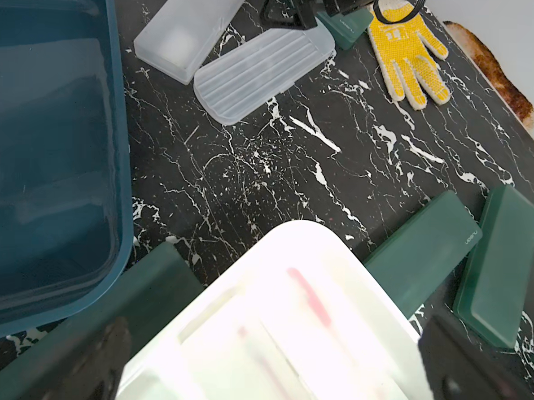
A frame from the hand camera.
Which way is the dark green case at column 495, row 278 from the gripper, left or right?

Right, that's it.

Robot self-check: advance 40 centimeters in gripper direction; still short of the dark green case at column 495, row 278?

No.

